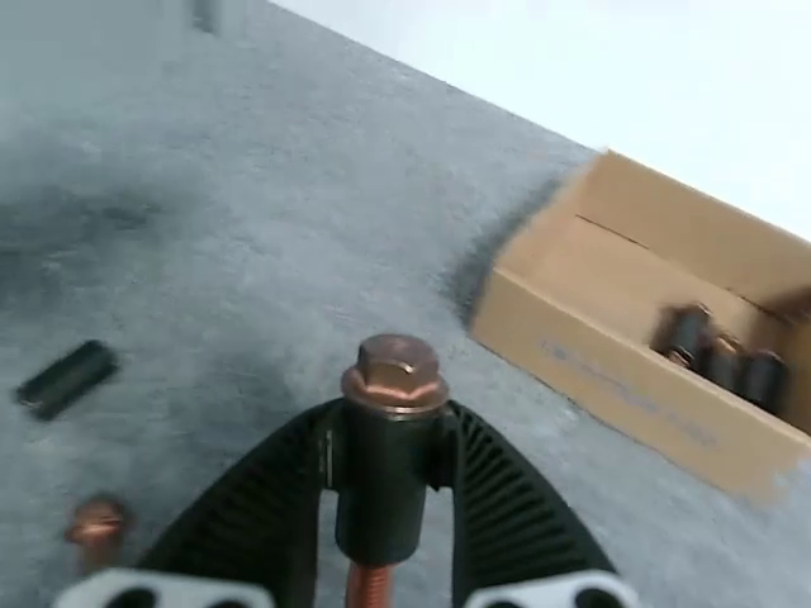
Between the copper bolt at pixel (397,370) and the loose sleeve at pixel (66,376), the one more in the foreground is the copper bolt.
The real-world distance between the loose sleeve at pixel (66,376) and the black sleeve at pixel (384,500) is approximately 17.0 cm.
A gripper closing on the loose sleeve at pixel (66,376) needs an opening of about 1.7 cm.
